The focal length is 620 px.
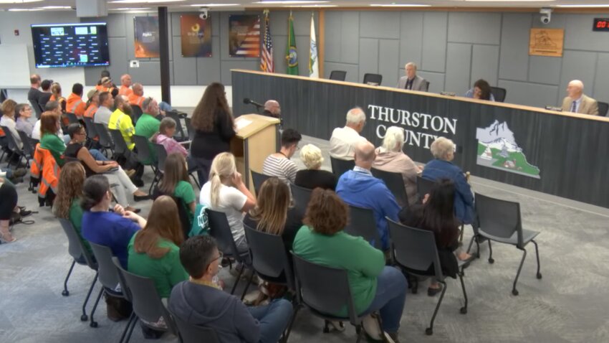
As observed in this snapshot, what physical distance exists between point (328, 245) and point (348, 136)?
3.29 m

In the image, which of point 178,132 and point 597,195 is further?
point 178,132

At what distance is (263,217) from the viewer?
4.57 m

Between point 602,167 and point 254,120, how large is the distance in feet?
13.8

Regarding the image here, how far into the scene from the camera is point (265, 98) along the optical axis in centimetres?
1216

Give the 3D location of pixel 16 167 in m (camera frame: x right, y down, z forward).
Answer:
(-4.46, -0.06, 9.52)

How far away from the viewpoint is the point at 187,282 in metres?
3.41

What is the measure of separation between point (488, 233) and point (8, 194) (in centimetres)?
502

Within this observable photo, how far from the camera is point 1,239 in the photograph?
6.73 meters

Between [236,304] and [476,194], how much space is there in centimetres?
295

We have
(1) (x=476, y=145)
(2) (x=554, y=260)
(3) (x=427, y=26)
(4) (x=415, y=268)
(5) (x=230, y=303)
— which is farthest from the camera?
(3) (x=427, y=26)

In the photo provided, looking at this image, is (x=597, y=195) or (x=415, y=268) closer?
(x=415, y=268)

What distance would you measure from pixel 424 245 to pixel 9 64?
1364 centimetres

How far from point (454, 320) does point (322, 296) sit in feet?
4.81

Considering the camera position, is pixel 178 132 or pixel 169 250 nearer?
pixel 169 250

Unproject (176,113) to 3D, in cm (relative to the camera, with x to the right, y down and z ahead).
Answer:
(-206, -93, 994)

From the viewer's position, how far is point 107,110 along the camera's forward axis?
30.3 ft

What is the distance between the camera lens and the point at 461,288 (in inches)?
217

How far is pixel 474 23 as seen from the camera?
11.8 metres

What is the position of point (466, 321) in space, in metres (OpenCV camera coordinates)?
(1.29, 1.20, 4.94)

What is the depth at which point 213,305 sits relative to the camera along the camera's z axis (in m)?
3.32

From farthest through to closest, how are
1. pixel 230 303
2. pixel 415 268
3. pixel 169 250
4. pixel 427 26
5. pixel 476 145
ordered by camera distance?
pixel 427 26 → pixel 476 145 → pixel 415 268 → pixel 169 250 → pixel 230 303

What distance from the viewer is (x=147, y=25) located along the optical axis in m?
15.0
